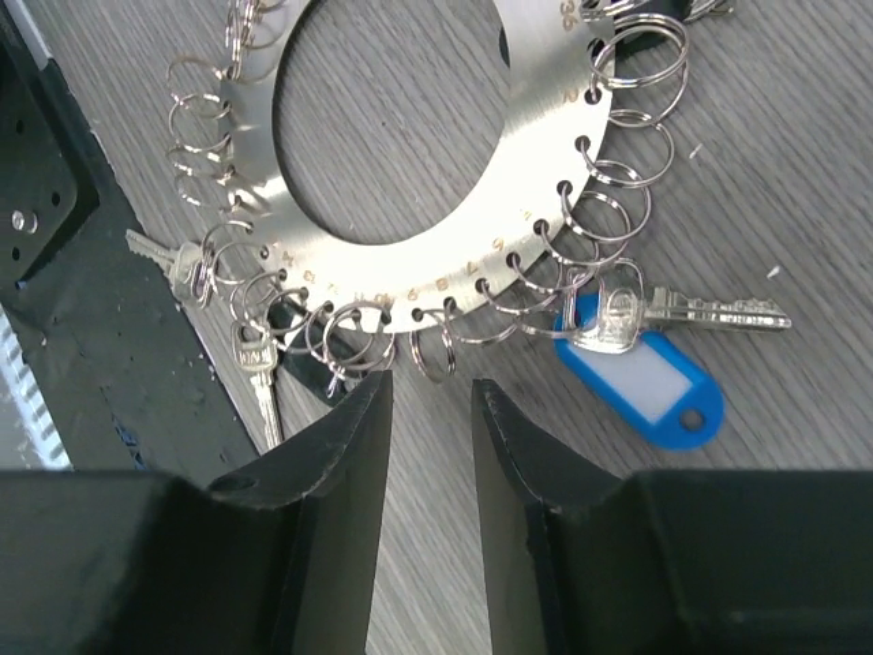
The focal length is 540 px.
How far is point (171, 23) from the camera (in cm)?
20.2
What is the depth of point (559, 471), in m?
0.08
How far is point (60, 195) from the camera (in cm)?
22.6
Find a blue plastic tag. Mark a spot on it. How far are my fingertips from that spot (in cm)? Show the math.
Where the fingertips would meet: pixel (428, 391), depth ≈ 14.9 cm
Blue plastic tag: pixel (671, 401), depth ≈ 13.1 cm
Ahead = object depth - fingertip depth = 13.1 - 14.9 = -1.8 cm
Right of the fingertips ≈ 6.0 cm
Down from the fingertips ≈ 0.1 cm
Distance = √(ahead² + right² + down²) = √((-1.8)² + 6.0² + 0.1²) = 6.3 cm
